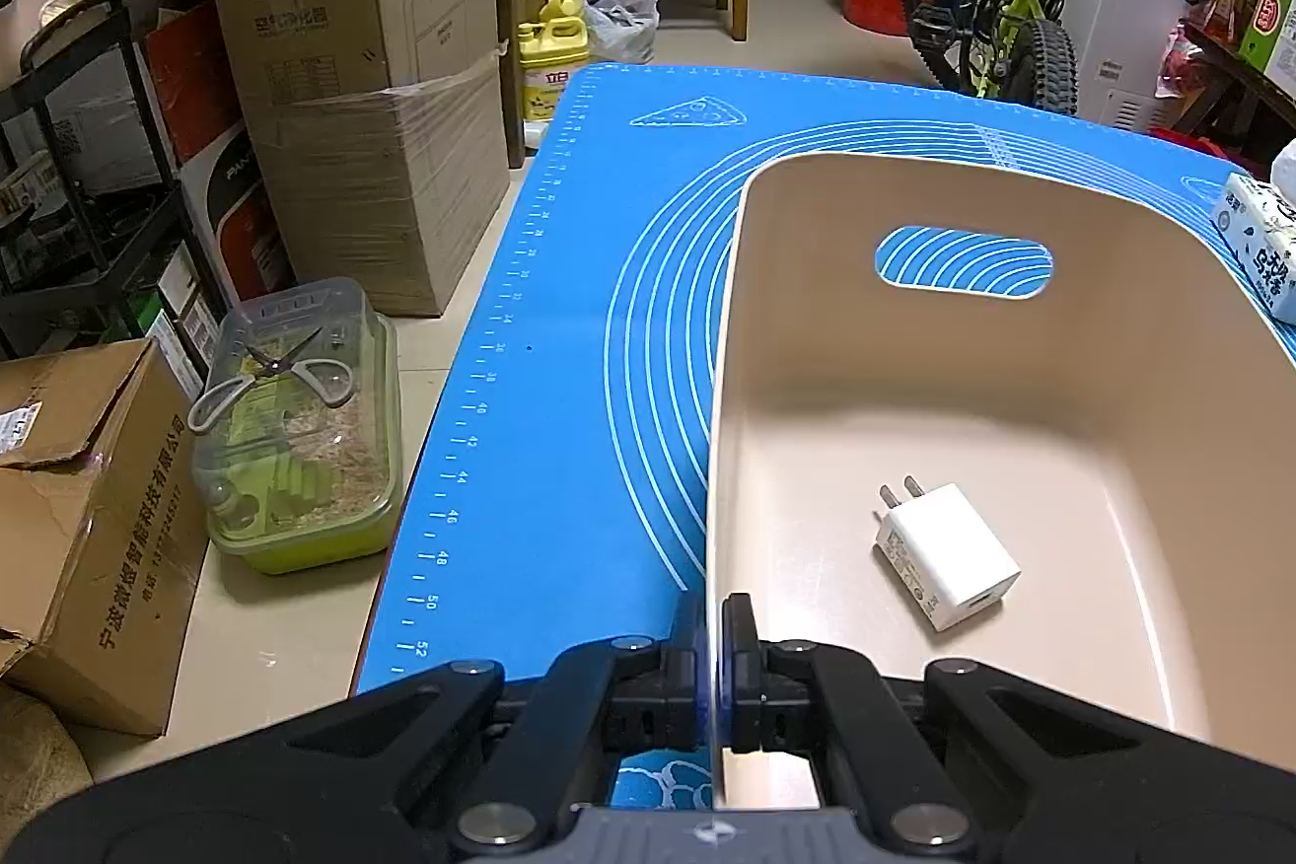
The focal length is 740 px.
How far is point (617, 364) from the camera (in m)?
0.349
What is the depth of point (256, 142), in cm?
79.8
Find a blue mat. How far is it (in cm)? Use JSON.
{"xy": [568, 383], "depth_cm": 33.9}
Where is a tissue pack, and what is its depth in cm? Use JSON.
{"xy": [1293, 245], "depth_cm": 40.6}
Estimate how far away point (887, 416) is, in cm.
33.3
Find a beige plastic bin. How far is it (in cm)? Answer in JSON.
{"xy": [1209, 422], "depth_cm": 25.1}
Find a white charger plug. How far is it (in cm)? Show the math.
Location: (948, 555)
Edges: (897, 576), (980, 516)
Size in the image = √((980 − 897)² + (576 − 516)²) = 102 px
Actual size ≈ 3.9 cm
Depth = focal length × actual size / size in the image = 740 × 3.9 / 102 = 28.3 cm
